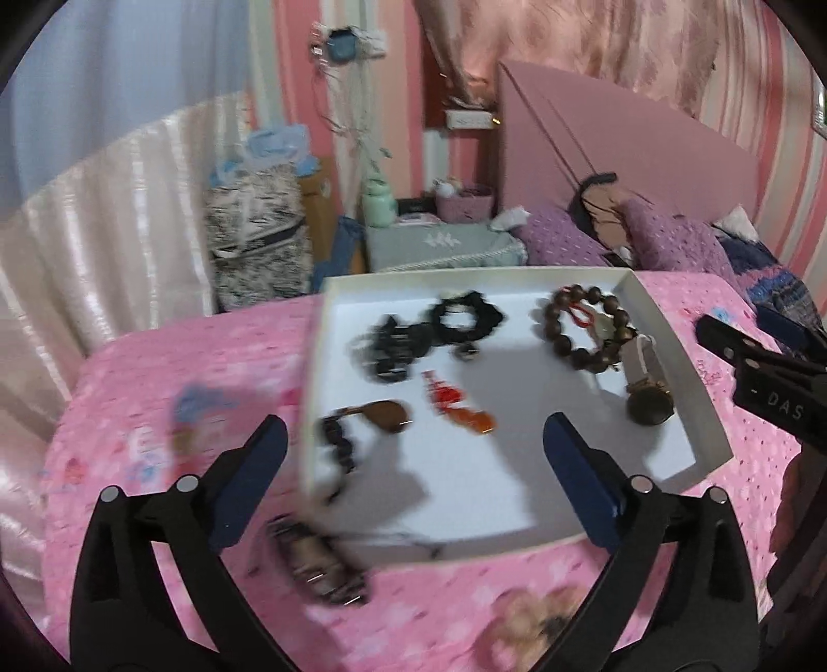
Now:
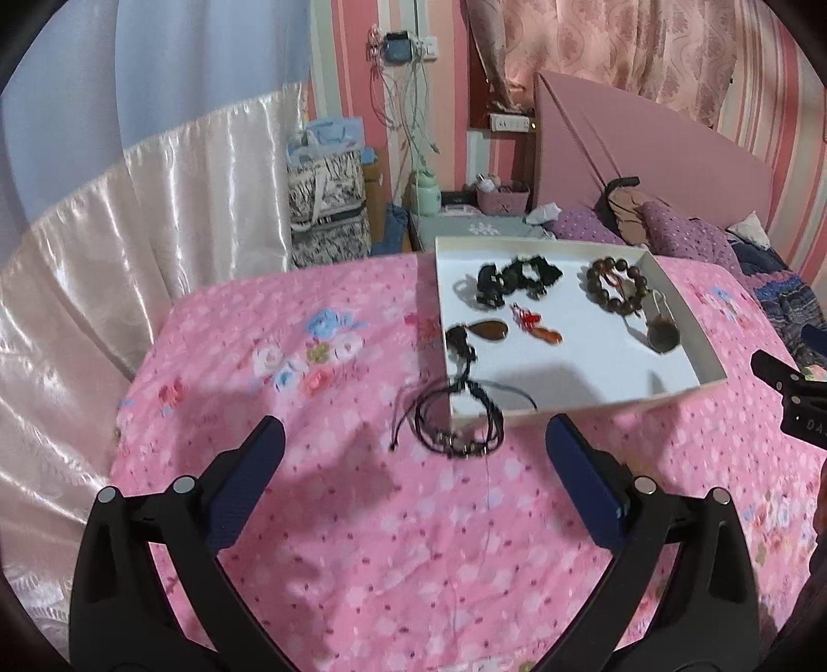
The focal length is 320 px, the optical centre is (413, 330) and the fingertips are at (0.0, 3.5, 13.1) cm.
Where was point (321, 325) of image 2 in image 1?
[188, 405]
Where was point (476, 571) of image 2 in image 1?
out of view
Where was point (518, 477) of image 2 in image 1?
[406, 624]
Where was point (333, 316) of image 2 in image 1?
[202, 393]
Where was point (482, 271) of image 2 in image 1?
[377, 327]
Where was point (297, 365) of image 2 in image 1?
[161, 456]
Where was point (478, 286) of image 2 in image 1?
[374, 348]
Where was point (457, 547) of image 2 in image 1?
out of view
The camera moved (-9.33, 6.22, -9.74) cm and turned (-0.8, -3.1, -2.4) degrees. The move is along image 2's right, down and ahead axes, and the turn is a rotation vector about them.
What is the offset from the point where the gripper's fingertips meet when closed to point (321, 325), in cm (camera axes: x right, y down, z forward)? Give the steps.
Same point in image 1: (188, 405)
Lens distortion: too large to triangulate
Estimated depth ≈ 33.8 cm
Right of the camera ≈ -10.0 cm
Down from the camera ≈ -0.5 cm
Offset = (right, down, depth) - fingertips = (-10.0, -0.5, 33.8) - (0.0, 3.5, 13.1) = (-10.0, -4.0, 20.7) cm
If I closed now, would that point be between the fingertips? no
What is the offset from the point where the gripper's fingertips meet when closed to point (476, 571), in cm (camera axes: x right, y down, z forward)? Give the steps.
Same point in image 1: out of view, so can't triangulate
Estimated depth ≈ 18.6 cm
Right of the camera ≈ 4.7 cm
Down from the camera ≈ 18.1 cm
Offset = (right, down, depth) - fingertips = (4.7, 18.1, 18.6) - (0.0, 3.5, 13.1) = (4.7, 14.6, 5.5) cm
If I closed now, would that point be between the fingertips? no
